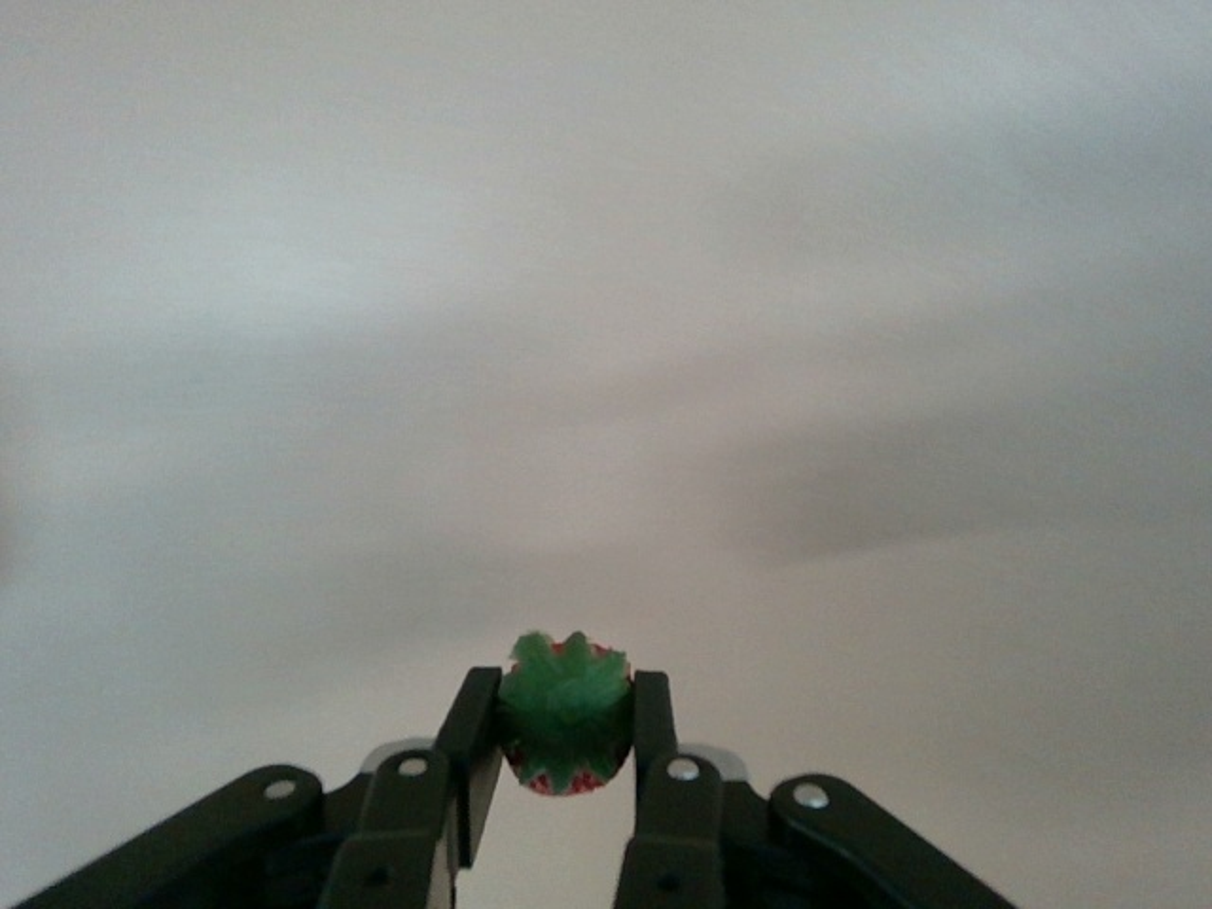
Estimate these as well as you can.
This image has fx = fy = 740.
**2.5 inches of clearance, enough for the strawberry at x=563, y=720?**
Yes.

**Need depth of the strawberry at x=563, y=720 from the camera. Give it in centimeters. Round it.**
14 centimeters.

